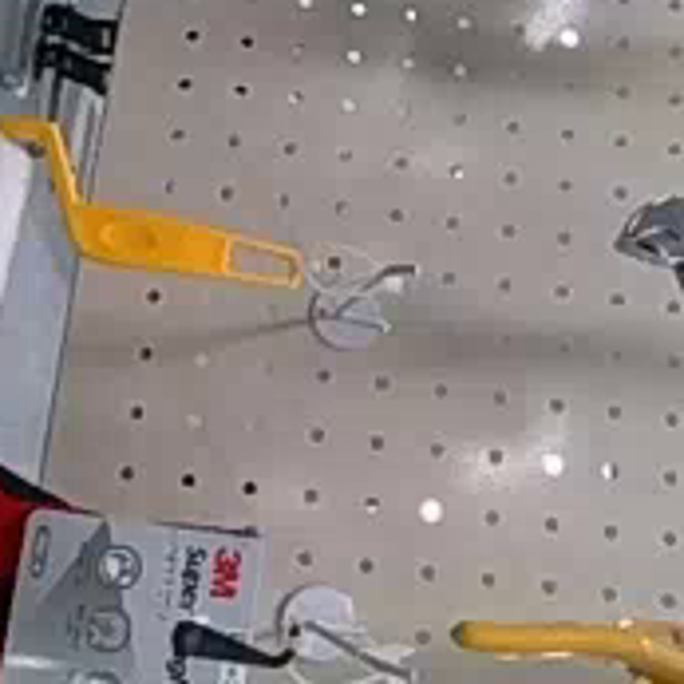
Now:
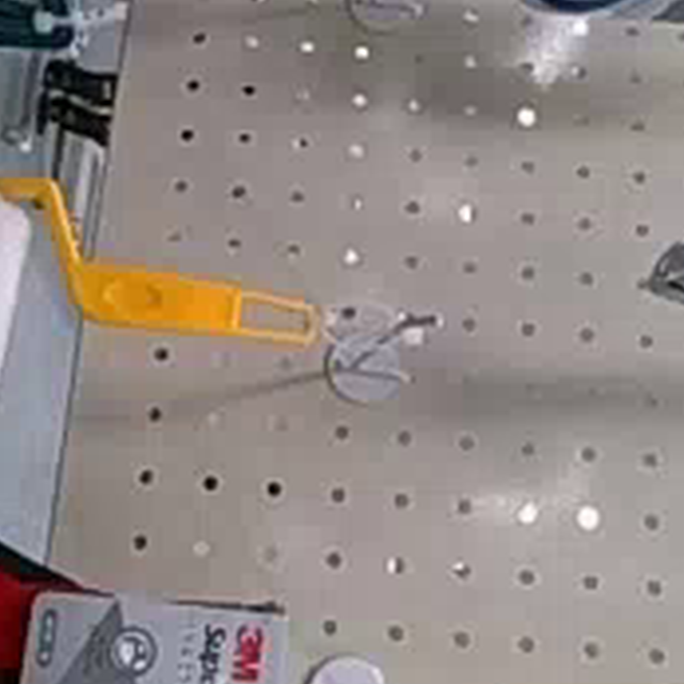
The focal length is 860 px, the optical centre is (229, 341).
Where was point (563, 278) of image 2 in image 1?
[542, 237]
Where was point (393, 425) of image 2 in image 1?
[372, 371]
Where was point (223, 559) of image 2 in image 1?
[206, 492]
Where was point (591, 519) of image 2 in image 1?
[556, 466]
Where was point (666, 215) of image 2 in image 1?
[644, 179]
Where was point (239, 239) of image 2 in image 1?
[232, 187]
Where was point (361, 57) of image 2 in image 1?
[358, 13]
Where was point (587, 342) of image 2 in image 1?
[560, 298]
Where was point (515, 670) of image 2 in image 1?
[477, 603]
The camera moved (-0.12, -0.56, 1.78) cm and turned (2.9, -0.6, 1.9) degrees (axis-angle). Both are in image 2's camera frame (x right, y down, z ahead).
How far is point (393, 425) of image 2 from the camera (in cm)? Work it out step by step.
Match in image 1: (372, 371)
Lens distortion: small
Corrected for the turn = (372, 371) rotated by (-2.9, 0.6, -1.9) degrees = (383, 410)
Shift in y = 410 - 425 = -15 px
Pixels from centre = 410 - 341 = 69 px
Depth = (focal length · move down - pixels from centre · move ahead) / shift = (860 · (-0.56) - 69 · 1.78) / (-15) = (-481.6 - 122.82) / (-15) = -604.42 / (-15) = 40.3 cm
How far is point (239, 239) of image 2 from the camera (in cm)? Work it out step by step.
Match in image 1: (232, 187)
Lens distortion: small
Corrected for the turn = (232, 187) rotated by (-2.9, 0.6, -1.9) degrees = (237, 231)
Shift in y = 231 - 239 = -8 px, too small to triangulate
Depth by eye ≈ 42.1 cm
